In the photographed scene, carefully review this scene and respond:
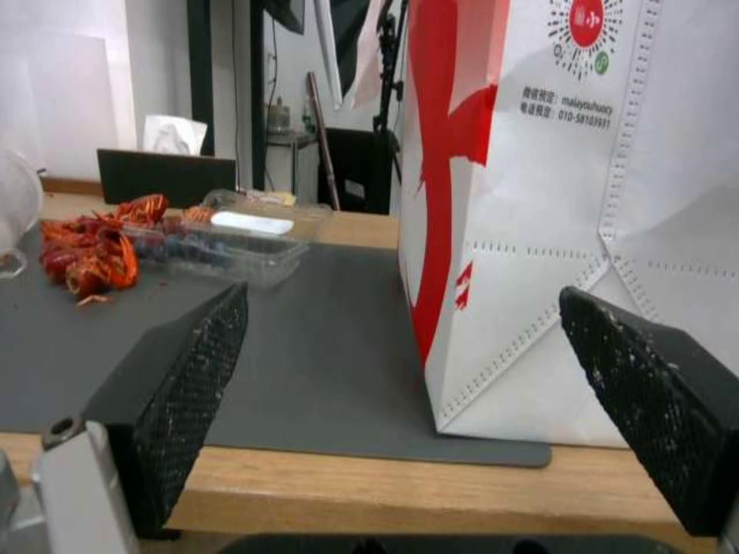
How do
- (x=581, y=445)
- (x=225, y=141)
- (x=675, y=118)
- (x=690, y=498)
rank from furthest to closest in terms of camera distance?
(x=225, y=141) → (x=581, y=445) → (x=675, y=118) → (x=690, y=498)

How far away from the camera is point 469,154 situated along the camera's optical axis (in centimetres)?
20.1

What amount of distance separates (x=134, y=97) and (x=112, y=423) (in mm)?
895

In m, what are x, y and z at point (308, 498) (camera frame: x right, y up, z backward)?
(-0.032, -0.088, -0.195)

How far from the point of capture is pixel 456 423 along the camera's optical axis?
0.758 feet

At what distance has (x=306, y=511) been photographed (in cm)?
19.5

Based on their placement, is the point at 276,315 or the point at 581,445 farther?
the point at 276,315

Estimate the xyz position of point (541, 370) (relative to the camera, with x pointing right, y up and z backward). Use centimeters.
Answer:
(10.5, -4.3, -22.4)

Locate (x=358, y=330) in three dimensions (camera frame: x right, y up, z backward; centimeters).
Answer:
(-1.0, -3.9, -35.9)

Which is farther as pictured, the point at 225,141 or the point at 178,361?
the point at 225,141

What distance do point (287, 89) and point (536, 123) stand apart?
254.5cm

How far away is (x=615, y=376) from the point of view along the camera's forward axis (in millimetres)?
91

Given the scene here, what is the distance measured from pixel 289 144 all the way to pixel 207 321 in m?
1.776

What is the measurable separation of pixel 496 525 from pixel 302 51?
2618 mm

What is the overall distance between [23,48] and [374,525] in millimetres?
992

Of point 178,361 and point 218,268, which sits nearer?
point 178,361

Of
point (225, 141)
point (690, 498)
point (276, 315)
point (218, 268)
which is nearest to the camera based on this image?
point (690, 498)

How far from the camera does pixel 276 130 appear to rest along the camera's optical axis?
187.1cm

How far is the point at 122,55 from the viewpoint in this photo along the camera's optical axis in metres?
0.746

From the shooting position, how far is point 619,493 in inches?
8.00

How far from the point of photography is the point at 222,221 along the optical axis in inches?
21.80

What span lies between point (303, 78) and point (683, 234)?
2.566 metres

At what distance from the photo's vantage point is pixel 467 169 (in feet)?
0.663
